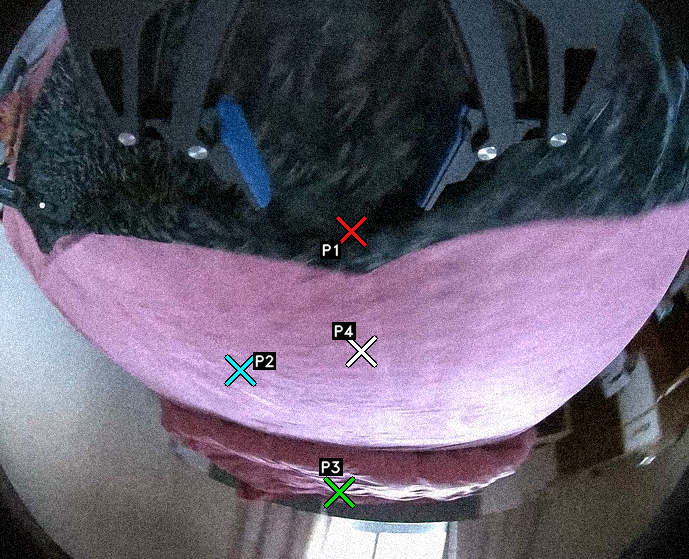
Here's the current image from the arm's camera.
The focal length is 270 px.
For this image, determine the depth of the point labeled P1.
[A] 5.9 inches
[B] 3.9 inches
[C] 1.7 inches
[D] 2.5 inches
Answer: A
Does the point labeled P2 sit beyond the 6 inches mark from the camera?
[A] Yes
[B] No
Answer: A
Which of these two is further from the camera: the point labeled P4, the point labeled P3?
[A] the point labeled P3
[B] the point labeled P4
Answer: A
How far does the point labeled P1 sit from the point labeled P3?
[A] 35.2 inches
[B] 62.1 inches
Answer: B
